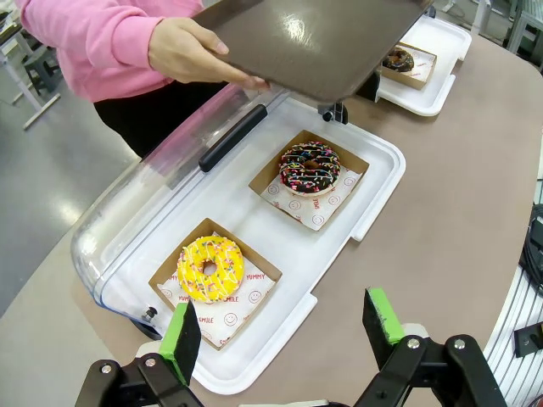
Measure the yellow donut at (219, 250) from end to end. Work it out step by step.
True size ≈ 9.3 cm
Edge pixels: (210, 236), (210, 303)
Apparent size = 303 - 236 = 67 px
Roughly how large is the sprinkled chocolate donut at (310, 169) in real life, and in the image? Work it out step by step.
True size ≈ 9.1 cm
Edge pixels: (280, 168), (340, 168)
Apparent size = 340 - 280 = 60 px
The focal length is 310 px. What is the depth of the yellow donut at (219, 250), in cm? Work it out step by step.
Depth = focal length * true size / apparent size = 310 * 9.3 / 67 = 43.0 cm
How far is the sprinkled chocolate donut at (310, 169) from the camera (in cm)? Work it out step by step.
Depth = focal length * true size / apparent size = 310 * 9.1 / 60 = 47.0 cm
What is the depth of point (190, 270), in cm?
39.8
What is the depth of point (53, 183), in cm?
184.8
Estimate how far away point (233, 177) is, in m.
0.501
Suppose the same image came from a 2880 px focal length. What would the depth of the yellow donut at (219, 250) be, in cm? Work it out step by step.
Depth = focal length * true size / apparent size = 2880 * 9.3 / 67 = 399.8 cm
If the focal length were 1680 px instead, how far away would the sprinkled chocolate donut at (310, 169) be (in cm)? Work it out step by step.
Depth = focal length * true size / apparent size = 1680 * 9.1 / 60 = 254.8 cm
